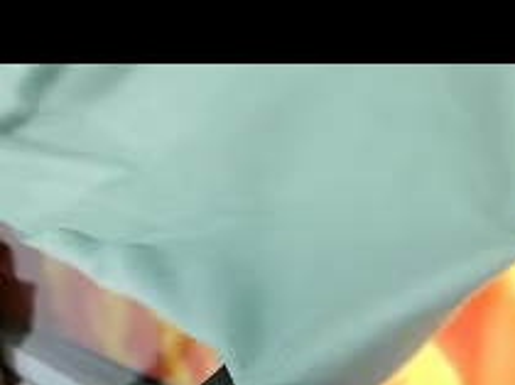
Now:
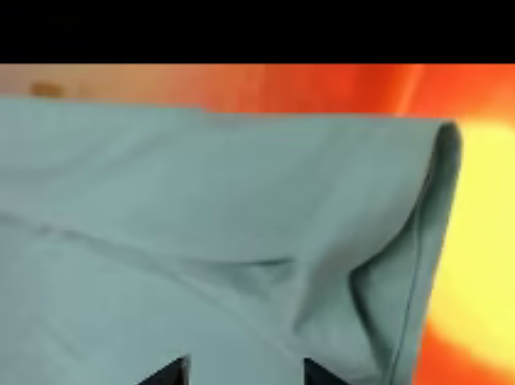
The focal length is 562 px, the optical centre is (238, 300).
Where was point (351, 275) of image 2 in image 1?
out of view
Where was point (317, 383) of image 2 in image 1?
on the gripper
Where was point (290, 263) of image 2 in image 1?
out of view
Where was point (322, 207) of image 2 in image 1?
out of view
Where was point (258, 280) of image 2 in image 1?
out of view
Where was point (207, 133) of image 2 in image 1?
out of view
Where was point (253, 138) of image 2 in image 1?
out of view
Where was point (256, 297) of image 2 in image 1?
out of view
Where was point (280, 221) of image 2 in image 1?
out of view
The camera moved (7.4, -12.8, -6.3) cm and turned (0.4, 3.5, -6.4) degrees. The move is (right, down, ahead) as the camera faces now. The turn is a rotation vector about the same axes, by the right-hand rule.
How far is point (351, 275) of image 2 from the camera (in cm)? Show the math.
Same point in image 1: out of view, so can't triangulate
Estimated depth: about 28.9 cm
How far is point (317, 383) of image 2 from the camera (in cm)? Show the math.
Same point in image 1: it moves with the camera, so can't triangulate
Estimated depth: about 17.9 cm
